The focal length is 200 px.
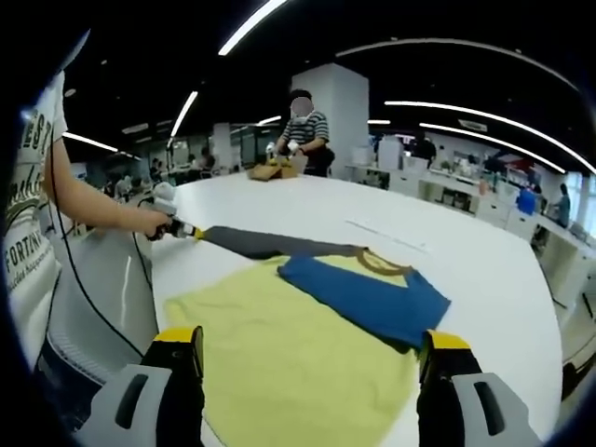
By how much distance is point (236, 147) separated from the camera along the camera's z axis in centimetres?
461.4

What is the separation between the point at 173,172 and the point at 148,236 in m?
4.730

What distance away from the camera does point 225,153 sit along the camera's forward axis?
14.848ft

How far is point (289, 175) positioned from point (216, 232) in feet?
3.165

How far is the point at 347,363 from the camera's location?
0.205m

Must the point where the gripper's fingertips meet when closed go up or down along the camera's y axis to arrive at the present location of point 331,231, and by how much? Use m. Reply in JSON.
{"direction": "up", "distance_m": 0.080}

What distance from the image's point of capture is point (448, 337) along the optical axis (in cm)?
7.9

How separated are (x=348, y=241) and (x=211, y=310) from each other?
36.3 cm

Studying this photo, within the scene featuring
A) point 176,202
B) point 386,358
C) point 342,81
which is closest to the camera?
point 386,358

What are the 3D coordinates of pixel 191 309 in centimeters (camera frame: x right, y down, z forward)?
(-19.7, 11.7, 27.8)

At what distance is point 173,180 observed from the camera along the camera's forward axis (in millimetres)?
3699

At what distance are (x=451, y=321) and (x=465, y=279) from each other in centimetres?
15.2

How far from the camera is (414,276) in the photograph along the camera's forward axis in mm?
351

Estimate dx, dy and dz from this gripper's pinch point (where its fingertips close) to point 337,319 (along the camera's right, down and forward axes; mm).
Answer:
(31, 60, 142)

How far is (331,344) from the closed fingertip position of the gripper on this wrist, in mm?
134

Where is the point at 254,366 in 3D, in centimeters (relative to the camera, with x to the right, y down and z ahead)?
(-6.6, 15.5, 20.1)

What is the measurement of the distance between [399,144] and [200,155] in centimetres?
462.9

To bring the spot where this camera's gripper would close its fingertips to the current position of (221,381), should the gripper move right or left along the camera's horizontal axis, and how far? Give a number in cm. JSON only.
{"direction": "left", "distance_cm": 11.6}

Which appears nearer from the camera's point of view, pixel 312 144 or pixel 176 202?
pixel 176 202

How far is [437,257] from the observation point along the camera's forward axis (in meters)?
0.425

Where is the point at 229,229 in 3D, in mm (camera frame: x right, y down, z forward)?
(-239, -32, 567)

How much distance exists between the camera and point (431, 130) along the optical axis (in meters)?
3.984

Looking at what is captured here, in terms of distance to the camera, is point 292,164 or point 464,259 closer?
point 464,259

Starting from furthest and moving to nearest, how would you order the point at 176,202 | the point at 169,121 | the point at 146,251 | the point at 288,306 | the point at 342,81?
the point at 169,121 → the point at 342,81 → the point at 176,202 → the point at 146,251 → the point at 288,306

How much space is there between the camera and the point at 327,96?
8.586ft

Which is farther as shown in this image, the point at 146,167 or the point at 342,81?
the point at 146,167

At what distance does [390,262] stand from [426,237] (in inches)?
8.62
